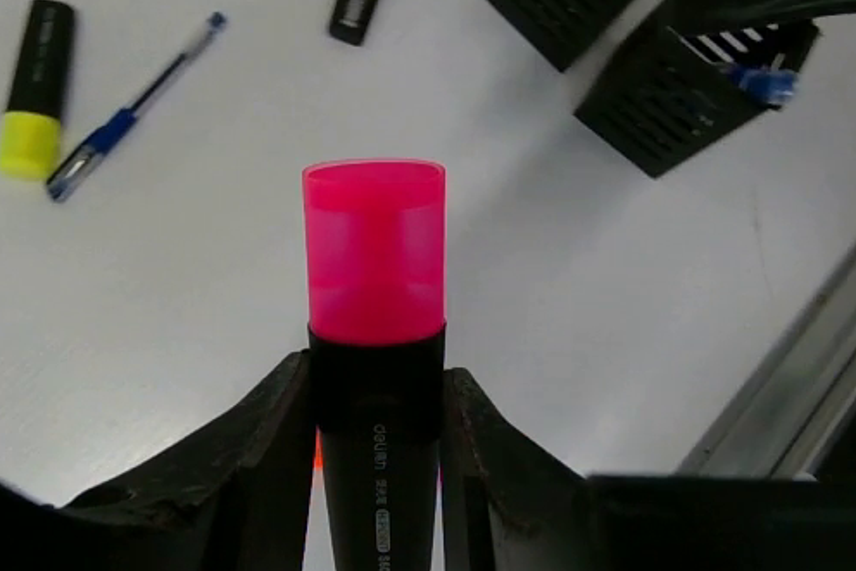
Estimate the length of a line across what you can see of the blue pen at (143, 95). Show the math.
Physical span ≈ 14.7 cm
Edges: (50, 195), (221, 14)
Span in the image = √((221 - 50)² + (195 - 14)²) = 249 px
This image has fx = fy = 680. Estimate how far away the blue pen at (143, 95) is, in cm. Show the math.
Distance = focal length × physical span / span in the image = 680 × 14.7 / 249 = 40.1 cm
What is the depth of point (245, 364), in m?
0.377
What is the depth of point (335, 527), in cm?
15.3
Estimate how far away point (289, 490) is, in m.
0.092
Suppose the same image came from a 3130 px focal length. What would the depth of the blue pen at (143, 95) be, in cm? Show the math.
Distance = focal length × physical span / span in the image = 3130 × 14.7 / 249 = 184.8 cm
